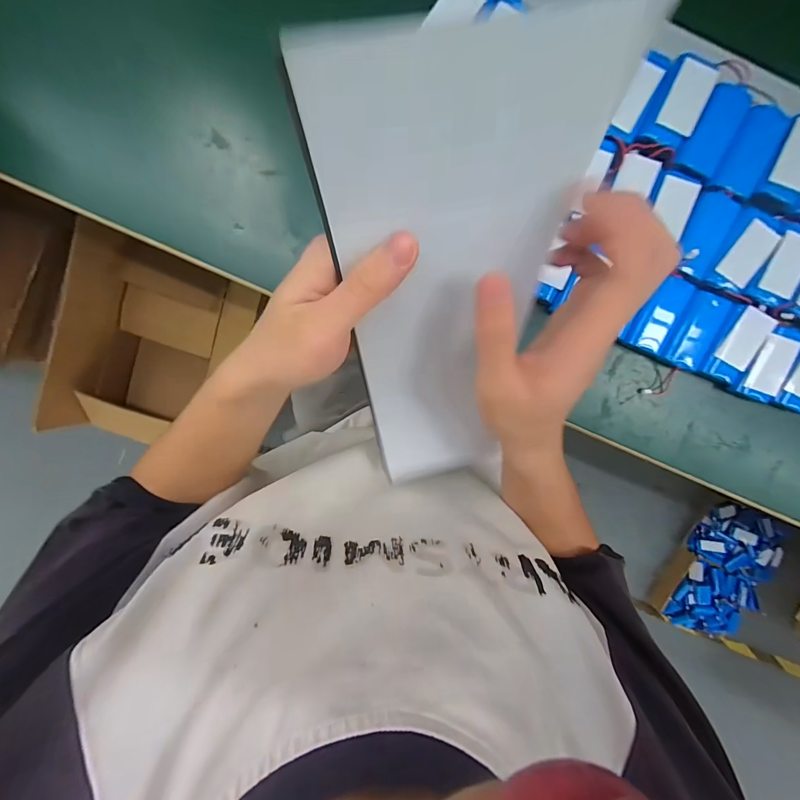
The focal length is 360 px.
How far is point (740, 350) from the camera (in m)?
0.32
